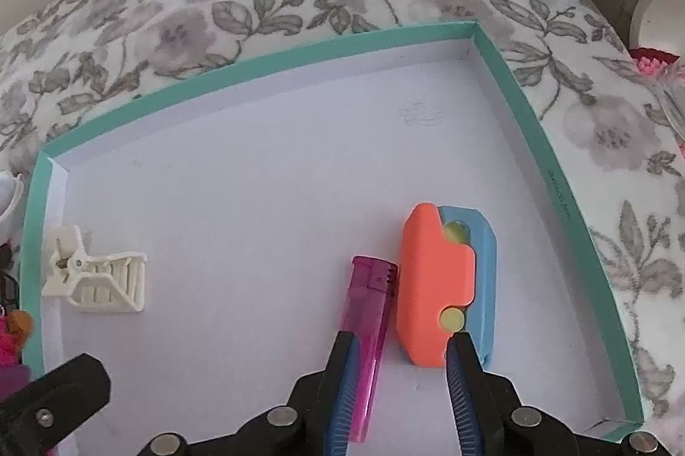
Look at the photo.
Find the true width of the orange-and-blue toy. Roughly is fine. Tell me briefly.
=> About 41 mm, judging by the image.
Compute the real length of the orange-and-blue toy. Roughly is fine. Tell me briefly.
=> around 68 mm
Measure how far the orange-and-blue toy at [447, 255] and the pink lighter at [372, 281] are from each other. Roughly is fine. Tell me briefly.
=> 34 mm
